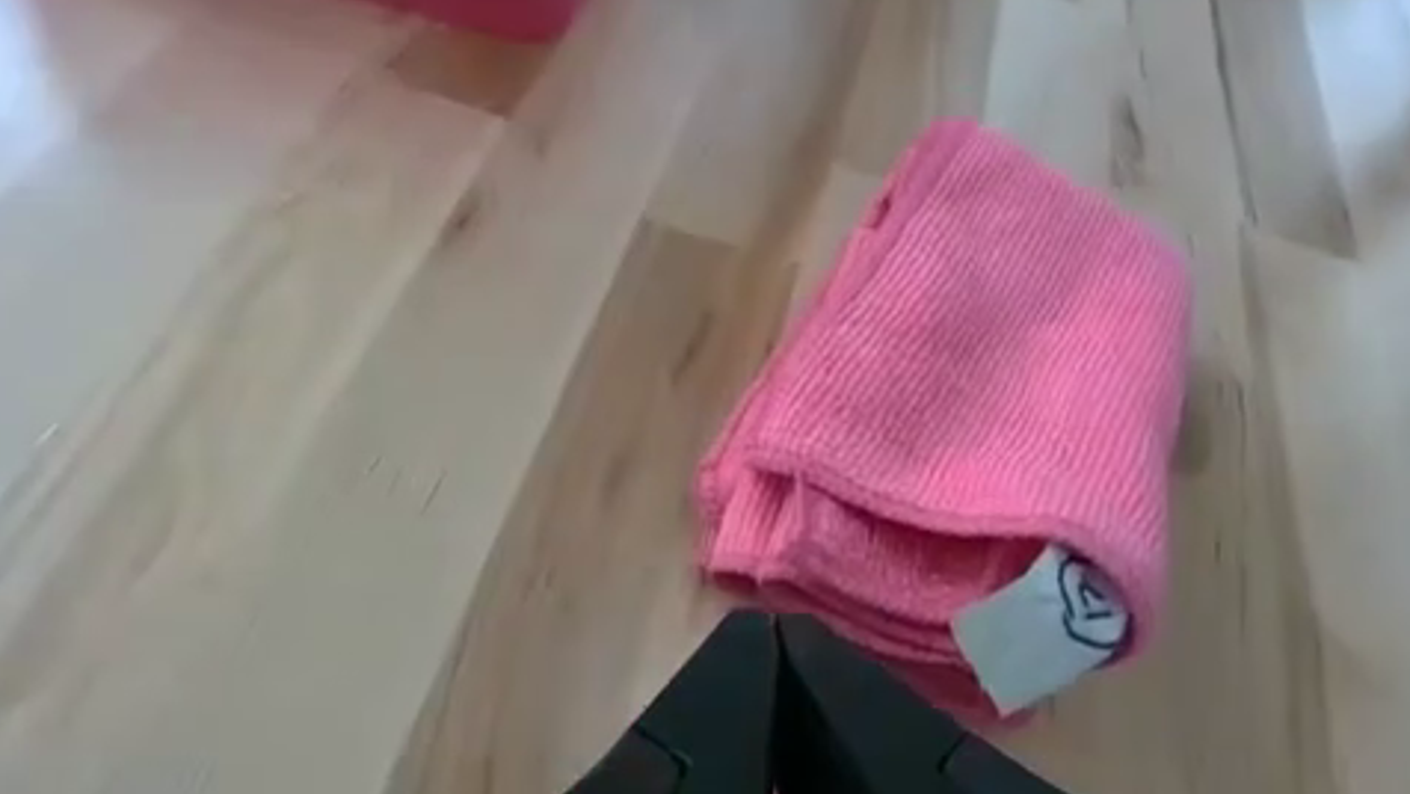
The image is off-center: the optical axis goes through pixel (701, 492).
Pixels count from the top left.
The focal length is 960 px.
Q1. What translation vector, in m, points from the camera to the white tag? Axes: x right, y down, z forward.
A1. (0.064, 0.025, 0.177)

